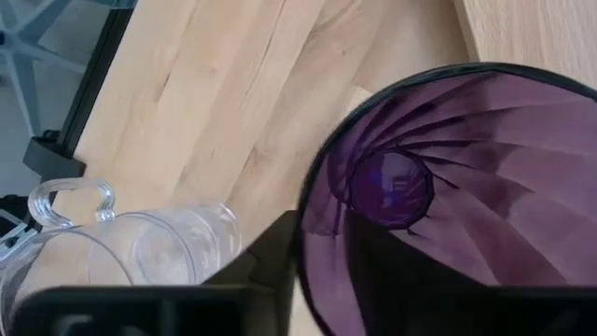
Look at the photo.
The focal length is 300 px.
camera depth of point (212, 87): 0.248 metres
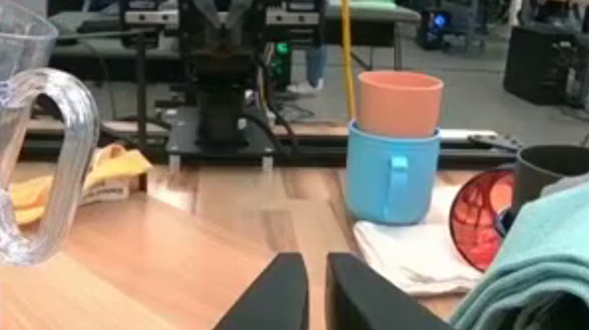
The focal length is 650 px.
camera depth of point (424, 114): 0.587 metres
